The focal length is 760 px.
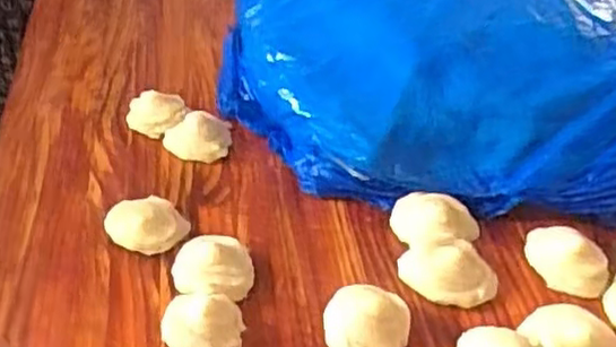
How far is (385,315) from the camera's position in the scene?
0.725 m

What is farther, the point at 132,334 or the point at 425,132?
the point at 425,132

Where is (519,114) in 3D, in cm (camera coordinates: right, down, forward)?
(23.4, -6.7, 91.0)

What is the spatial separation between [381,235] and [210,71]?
1.211ft

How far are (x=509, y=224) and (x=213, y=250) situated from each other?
0.344 meters

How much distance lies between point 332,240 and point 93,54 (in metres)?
0.493

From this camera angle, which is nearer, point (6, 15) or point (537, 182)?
point (537, 182)

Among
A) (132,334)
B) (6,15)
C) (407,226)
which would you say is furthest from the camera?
(6,15)

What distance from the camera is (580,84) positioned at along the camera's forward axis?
92.9cm

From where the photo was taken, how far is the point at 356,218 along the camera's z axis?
2.922ft

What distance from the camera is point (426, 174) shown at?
2.854 feet

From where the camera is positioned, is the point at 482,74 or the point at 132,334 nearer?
the point at 132,334

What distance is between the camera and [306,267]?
2.699 ft

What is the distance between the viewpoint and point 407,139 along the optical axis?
0.874m

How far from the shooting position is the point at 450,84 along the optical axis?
0.918 metres

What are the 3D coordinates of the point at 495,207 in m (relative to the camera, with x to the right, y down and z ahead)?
(0.203, 0.037, 0.890)

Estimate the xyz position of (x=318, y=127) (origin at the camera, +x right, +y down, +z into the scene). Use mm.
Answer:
(10, -54, 887)

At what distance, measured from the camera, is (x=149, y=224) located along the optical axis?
790 mm

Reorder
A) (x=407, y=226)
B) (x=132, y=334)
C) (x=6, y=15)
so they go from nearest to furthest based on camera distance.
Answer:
(x=132, y=334) → (x=407, y=226) → (x=6, y=15)

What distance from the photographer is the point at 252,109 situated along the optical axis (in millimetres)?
1002

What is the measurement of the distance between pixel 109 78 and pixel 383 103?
1.256 ft

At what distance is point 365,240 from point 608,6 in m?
0.479

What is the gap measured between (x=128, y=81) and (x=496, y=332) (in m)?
0.569
